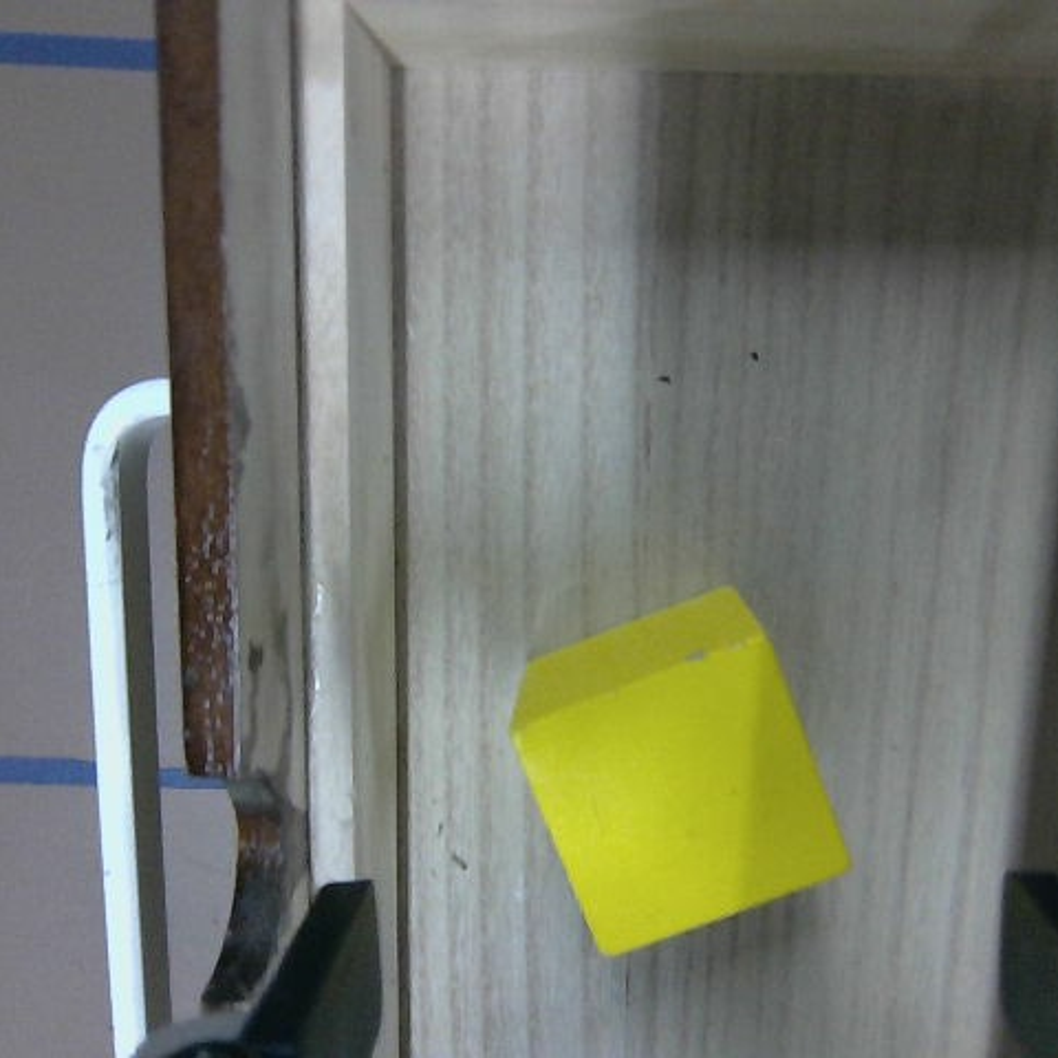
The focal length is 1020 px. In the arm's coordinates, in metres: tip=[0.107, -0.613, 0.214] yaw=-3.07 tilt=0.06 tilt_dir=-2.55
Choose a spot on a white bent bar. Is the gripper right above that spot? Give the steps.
White bent bar: at (135, 417)
Spot straight below the gripper: (665, 836)
Gap right in the image ≈ -0.098 m
Gap up in the image ≈ 0.078 m
Image right, in the arm's axes = (cos(yaw), sin(yaw)) = (cos(-3.07), sin(-3.07)) = (-0.997, -0.072)
Image up, in the arm's axes = (-sin(yaw), cos(yaw)) = (0.072, -0.997)
Move = gap right * image right + gap up * image up = -0.098 * (-0.997, -0.072) + 0.078 * (0.072, -0.997) = (0.103, -0.071) m
New position = tip + move = (0.107, -0.613) + (0.103, -0.071) = (0.210, -0.684) m
Length of the move = sqrt(0.103^2 + (-0.071)^2) = 0.125 m
Lined up (within 0.02 m)? 0.125 >= 0.02, so no
